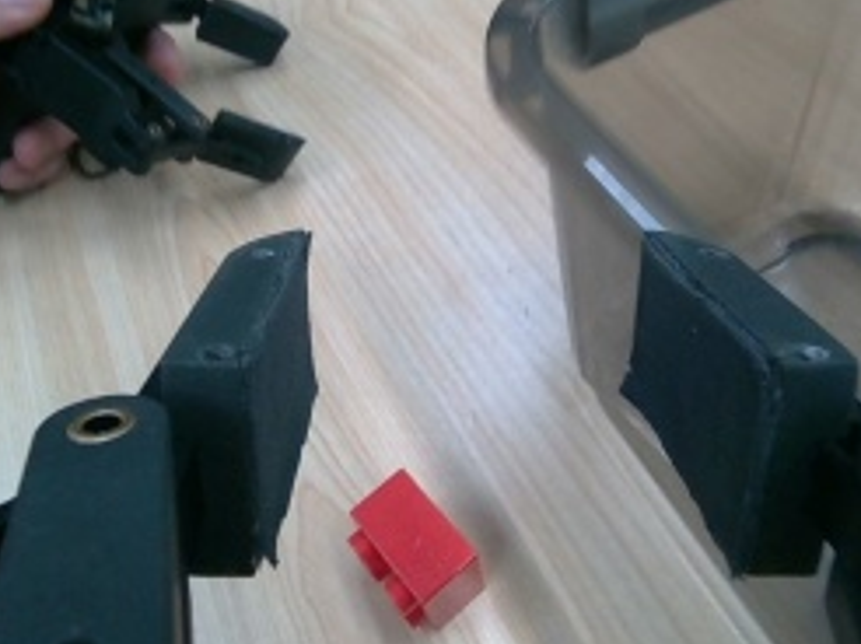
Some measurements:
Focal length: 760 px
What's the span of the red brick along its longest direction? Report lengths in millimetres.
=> 39 mm
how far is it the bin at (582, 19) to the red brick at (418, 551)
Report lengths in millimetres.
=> 139 mm
